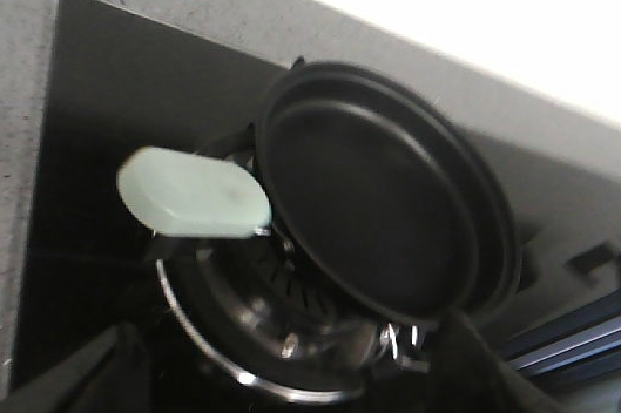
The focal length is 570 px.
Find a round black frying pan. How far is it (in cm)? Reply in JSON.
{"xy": [383, 194], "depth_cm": 32.9}
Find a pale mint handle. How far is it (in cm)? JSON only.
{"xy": [182, 194], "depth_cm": 20.3}
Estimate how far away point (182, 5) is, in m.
0.429
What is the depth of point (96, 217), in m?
0.312
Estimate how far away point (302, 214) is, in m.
0.287
